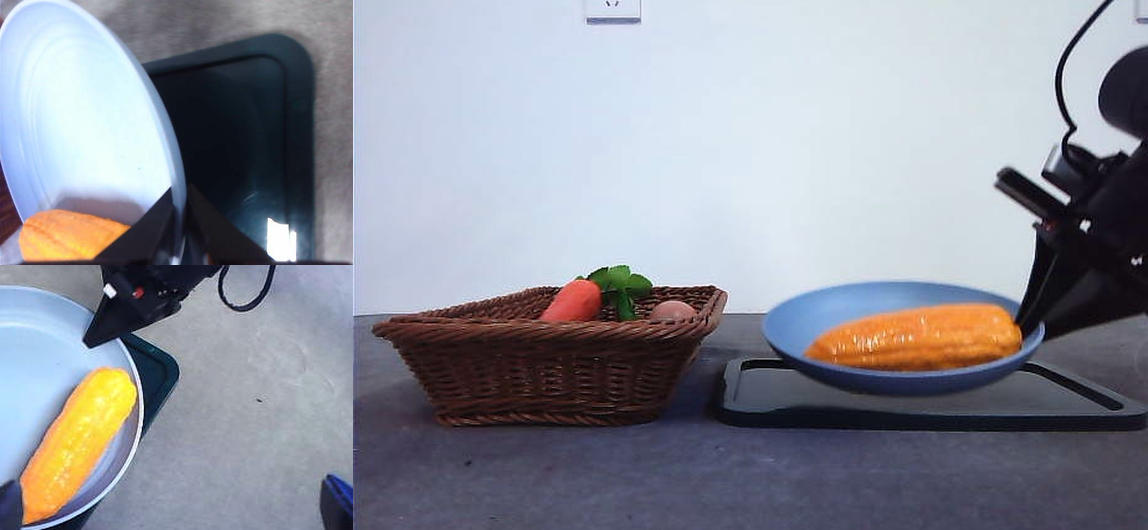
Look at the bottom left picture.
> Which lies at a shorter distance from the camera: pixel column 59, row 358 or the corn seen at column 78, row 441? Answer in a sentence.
The closer one is the corn seen at column 78, row 441.
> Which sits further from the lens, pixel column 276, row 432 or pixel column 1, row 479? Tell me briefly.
Probably pixel column 276, row 432.
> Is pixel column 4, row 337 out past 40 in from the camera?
no
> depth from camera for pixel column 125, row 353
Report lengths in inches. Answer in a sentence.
It's about 18.8 in away.
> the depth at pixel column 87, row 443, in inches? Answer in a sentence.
The camera is 16.5 in from pixel column 87, row 443.
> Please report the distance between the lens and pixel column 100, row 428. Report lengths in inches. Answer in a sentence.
The depth is 16.8 in.
